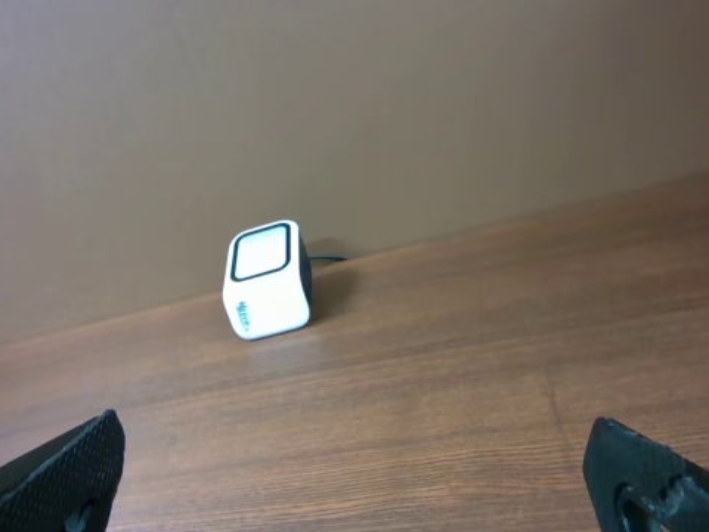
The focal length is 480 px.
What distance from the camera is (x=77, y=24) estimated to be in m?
0.533

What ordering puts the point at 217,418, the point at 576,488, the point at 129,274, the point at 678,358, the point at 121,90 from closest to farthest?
the point at 576,488
the point at 678,358
the point at 217,418
the point at 121,90
the point at 129,274

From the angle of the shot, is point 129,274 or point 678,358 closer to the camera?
point 678,358

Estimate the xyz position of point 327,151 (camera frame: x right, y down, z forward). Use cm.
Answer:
(-3.3, -13.8, 57.9)

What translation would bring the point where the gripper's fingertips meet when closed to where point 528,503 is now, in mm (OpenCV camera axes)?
(98, 99, 175)

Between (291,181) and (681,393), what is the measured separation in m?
0.454

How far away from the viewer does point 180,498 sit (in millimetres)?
353

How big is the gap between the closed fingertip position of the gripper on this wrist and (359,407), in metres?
0.298

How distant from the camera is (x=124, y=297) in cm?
70.1

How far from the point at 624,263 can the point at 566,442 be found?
0.725 ft

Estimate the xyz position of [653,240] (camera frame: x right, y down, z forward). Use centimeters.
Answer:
(29.2, -2.5, 46.5)

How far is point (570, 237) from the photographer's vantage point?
1.693 ft

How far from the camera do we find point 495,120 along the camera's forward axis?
21.51 inches

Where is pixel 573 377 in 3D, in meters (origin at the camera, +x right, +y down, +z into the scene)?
(0.157, 0.080, 0.341)

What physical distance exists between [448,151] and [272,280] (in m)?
0.256

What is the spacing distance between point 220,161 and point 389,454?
41.7 cm

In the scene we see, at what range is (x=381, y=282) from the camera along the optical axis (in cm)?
55.9

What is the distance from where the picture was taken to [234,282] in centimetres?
52.4

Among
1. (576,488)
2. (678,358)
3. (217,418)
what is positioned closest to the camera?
(576,488)

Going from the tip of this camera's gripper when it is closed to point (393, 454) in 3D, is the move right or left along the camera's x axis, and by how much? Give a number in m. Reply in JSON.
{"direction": "right", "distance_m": 0.027}

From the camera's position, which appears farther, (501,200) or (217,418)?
(501,200)

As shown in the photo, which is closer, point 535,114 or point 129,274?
point 535,114

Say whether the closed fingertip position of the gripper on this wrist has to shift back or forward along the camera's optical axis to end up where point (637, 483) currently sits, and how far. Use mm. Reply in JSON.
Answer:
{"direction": "back", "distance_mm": 17}

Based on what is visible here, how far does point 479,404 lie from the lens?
347 mm

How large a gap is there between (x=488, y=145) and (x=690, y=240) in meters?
0.228

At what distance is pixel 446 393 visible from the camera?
36.7cm

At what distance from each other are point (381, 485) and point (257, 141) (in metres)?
0.421
